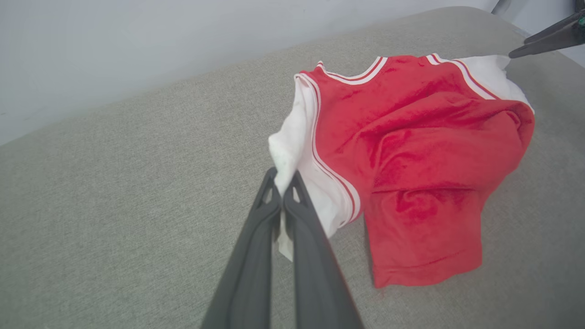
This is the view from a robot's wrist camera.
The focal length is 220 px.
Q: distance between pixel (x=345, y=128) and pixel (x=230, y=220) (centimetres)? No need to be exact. That's roughly 16 centimetres.
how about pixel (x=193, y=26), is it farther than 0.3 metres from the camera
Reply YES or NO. YES
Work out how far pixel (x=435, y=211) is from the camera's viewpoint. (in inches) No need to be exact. About 8 inches from the camera.
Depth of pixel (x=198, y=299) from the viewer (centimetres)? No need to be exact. 18 centimetres, roughly.
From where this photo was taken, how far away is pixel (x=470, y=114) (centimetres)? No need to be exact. Its depth is about 26 centimetres.
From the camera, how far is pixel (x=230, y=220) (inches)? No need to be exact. 9 inches from the camera.
